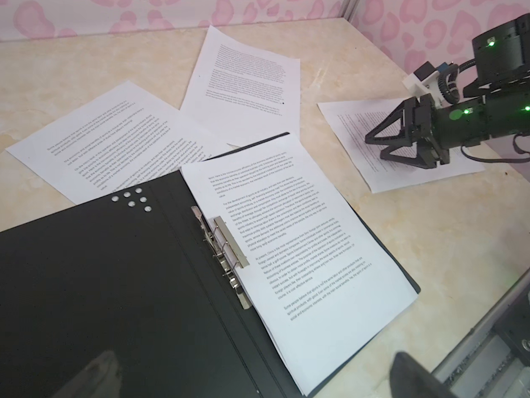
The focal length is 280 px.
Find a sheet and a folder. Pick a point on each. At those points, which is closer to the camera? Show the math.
Sheet: at (244, 92), depth ≈ 53.5 cm
Folder: at (111, 275), depth ≈ 30.9 cm
Depths: 30.9 < 53.5
Closer to the camera: folder
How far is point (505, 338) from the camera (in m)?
0.368
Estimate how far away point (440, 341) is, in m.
0.352
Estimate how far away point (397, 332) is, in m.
0.347
